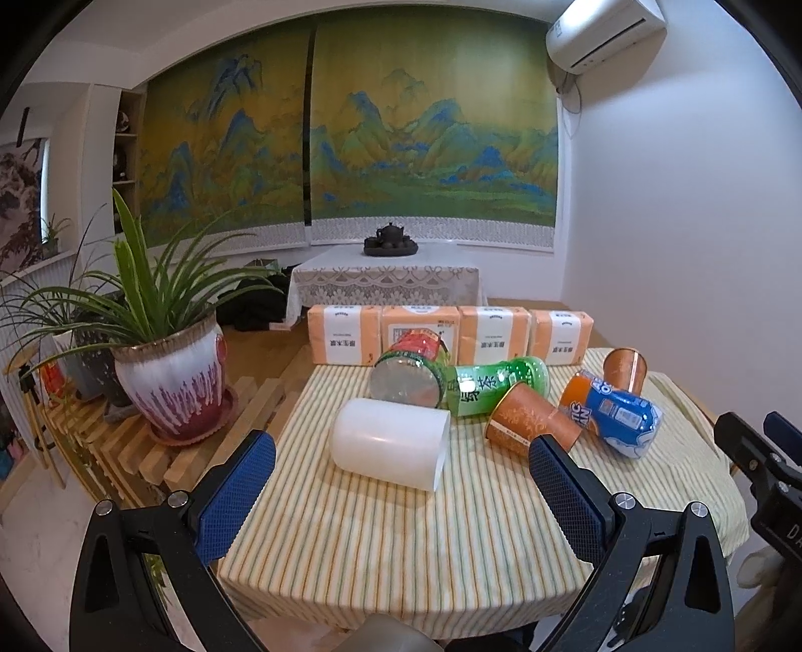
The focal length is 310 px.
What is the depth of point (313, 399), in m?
0.389
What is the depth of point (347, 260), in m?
1.236
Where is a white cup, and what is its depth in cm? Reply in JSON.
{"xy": [391, 442], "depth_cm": 23.7}
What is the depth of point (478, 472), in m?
0.279
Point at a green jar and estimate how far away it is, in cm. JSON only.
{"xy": [409, 384], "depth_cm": 32.8}
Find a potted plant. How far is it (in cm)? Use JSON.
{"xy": [171, 371], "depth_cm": 25.8}
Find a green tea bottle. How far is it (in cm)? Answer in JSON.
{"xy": [496, 386], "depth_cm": 33.2}
